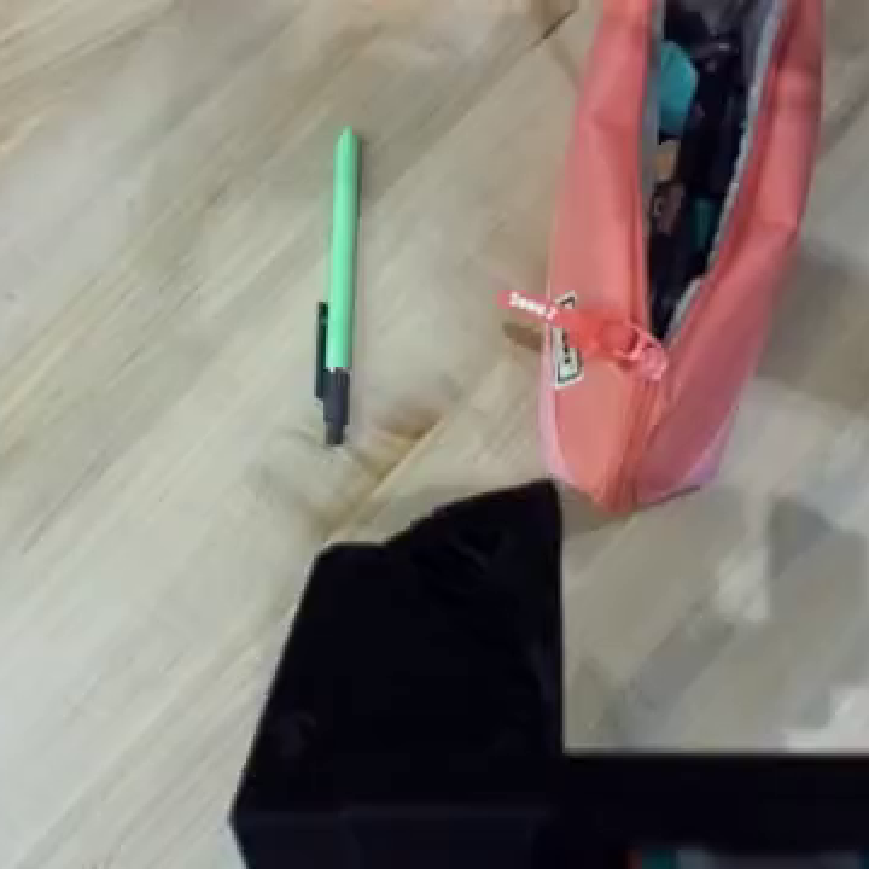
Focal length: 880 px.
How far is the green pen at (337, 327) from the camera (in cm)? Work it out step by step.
Actual size ~ 14.5 cm
Edges: (330, 445), (351, 129)
Size in pixels = sqrt((351 - 330)**2 + (445 - 129)**2) = 317 px
Depth = focal length * actual size / size in pixels = 880 * 14.5 / 317 = 40.3 cm
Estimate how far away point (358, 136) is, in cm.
40.7
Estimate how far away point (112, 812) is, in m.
0.363
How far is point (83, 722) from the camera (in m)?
0.367
